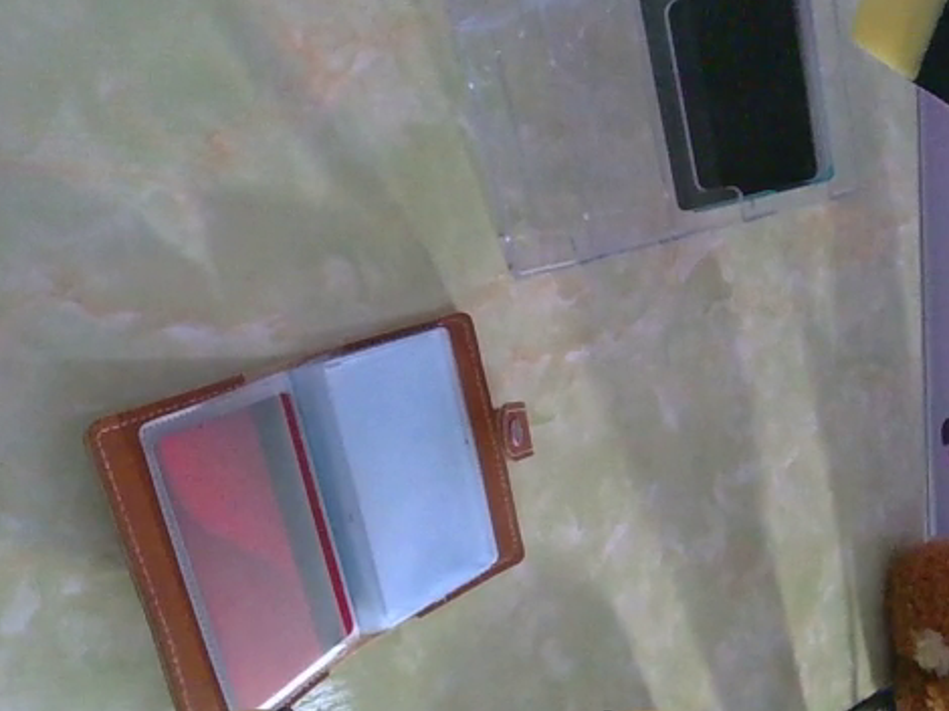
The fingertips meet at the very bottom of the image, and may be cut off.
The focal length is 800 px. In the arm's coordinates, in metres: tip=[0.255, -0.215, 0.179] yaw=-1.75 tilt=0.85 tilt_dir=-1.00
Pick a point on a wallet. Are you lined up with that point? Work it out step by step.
Wallet: at (303, 508)
Spot straight below the gripper: (74, 566)
Error right in the picture ~ 0.065 m
Error up in the picture ~ 0.016 m
Picture right, in the arm's axes = (cos(yaw), sin(yaw)) = (cos(-1.75), sin(-1.75)) = (-0.178, -0.984)
Picture up, in the arm's axes = (-sin(yaw), cos(yaw)) = (0.984, -0.178)
Move = error right * picture right + error up * picture up = 0.065 * (-0.178, -0.984) + 0.016 * (0.984, -0.178) = (0.004, -0.067) m
Target = tip + move = (0.255, -0.215) + (0.004, -0.067) = (0.259, -0.282) m
Length of the move = sqrt(0.004**2 + (-0.067)**2) = 0.067 m
Lined up (within 0.02 m)? 0.067 >= 0.02, so no
